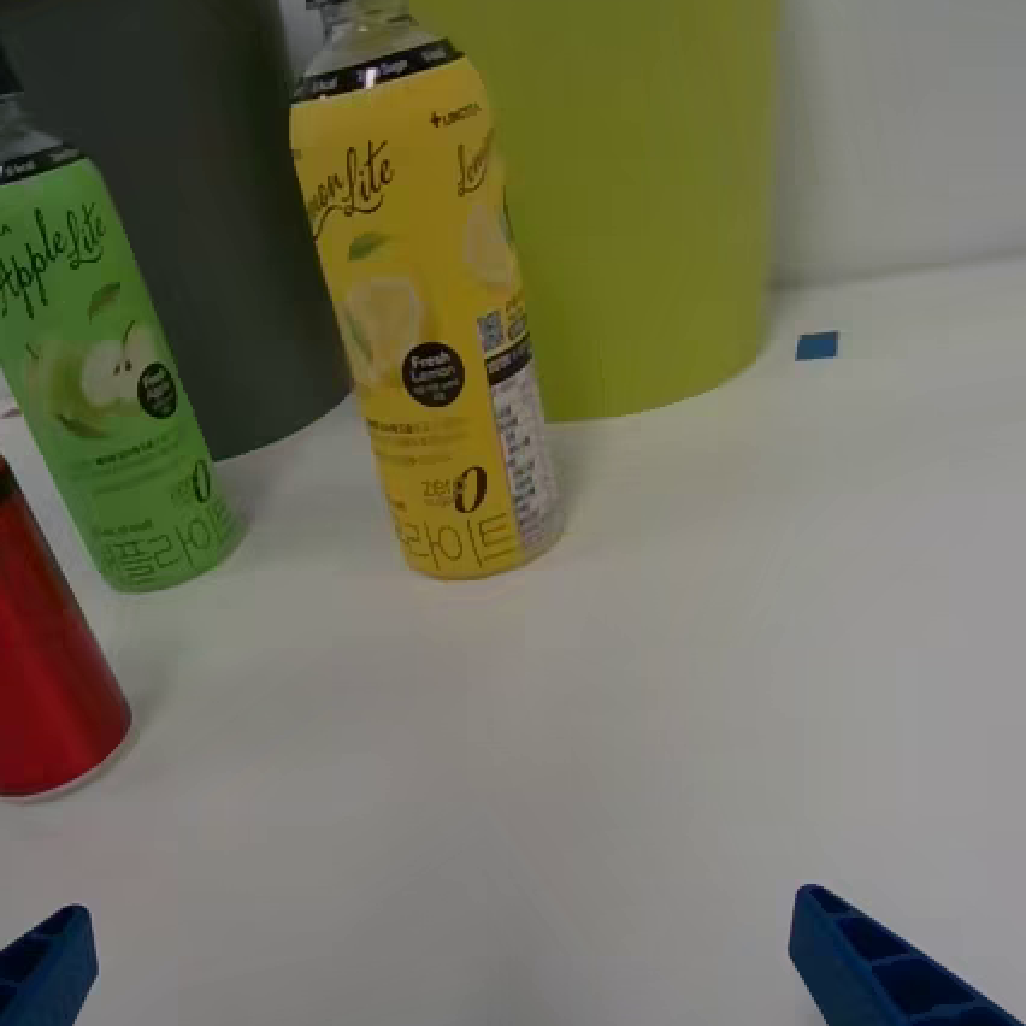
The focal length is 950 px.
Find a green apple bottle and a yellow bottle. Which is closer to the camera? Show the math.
Green apple bottle: at (37, 244), depth ~ 32.9 cm
Yellow bottle: at (398, 162), depth ~ 27.2 cm
Comparison: 27.2 < 32.9
Closer to the camera: yellow bottle
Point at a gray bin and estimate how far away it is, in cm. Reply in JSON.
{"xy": [184, 83], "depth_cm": 42.9}
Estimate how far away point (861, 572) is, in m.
0.30
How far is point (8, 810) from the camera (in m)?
0.30
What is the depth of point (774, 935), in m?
0.20
